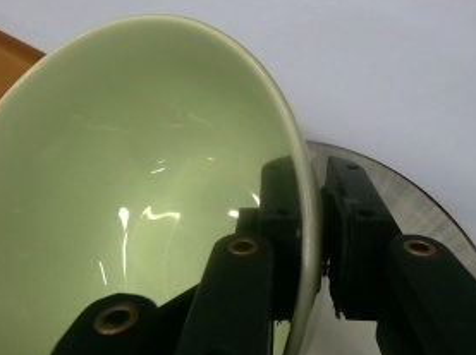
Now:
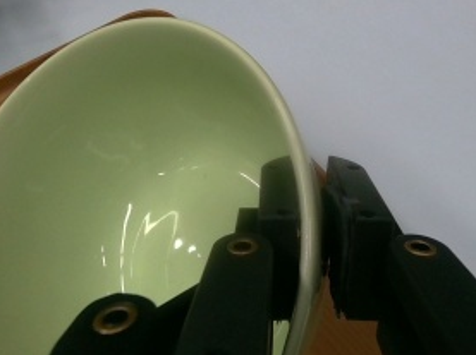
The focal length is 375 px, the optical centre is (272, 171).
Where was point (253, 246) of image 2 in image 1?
on the gripper
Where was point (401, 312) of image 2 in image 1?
on the gripper
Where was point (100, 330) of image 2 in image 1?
on the gripper
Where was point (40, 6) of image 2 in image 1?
out of view
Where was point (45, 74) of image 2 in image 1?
moved
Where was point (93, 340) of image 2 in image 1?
on the gripper
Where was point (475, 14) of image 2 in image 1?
out of view
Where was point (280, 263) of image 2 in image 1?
on the gripper
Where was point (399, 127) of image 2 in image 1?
out of view
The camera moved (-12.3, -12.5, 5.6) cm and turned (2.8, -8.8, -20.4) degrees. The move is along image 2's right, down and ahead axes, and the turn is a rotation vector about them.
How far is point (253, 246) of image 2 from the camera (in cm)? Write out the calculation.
Match in image 1: it moves with the camera, so can't triangulate
Depth by eye ≈ 7.2 cm
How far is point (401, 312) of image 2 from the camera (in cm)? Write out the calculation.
Match in image 1: it moves with the camera, so can't triangulate
Depth by eye ≈ 6.5 cm
